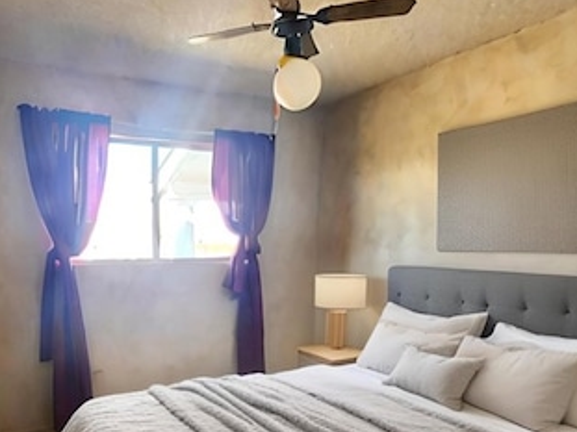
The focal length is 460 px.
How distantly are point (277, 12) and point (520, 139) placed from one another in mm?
1632

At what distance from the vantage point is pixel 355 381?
8.71 feet

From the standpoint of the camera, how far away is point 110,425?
1.84 metres

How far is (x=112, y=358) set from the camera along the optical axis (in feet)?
10.5

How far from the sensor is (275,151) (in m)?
4.01

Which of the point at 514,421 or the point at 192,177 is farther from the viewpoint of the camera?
the point at 192,177

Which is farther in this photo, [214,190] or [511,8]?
[214,190]

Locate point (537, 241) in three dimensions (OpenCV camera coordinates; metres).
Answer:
(1.32, 0.17, 2.84)

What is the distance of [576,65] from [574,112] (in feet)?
0.79

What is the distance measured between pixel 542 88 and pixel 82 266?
3035mm

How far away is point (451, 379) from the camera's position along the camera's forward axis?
2.35 metres

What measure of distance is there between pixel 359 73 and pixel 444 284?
1.57m

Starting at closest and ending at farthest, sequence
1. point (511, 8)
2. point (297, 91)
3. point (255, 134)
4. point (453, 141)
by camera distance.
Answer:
point (297, 91)
point (511, 8)
point (453, 141)
point (255, 134)

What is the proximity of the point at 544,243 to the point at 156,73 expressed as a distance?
2.63 m

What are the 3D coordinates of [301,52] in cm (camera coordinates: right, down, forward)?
(3, -70, 213)

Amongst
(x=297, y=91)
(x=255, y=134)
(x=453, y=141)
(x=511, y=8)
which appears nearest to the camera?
(x=297, y=91)

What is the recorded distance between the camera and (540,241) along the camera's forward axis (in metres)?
2.82

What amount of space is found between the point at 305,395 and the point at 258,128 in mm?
2362

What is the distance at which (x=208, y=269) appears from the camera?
12.1ft

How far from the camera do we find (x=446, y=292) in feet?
10.2

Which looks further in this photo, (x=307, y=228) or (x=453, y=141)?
(x=307, y=228)

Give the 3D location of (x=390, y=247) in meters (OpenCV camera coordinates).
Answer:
(0.71, 0.26, 3.65)

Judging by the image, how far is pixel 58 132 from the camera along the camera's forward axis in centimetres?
298
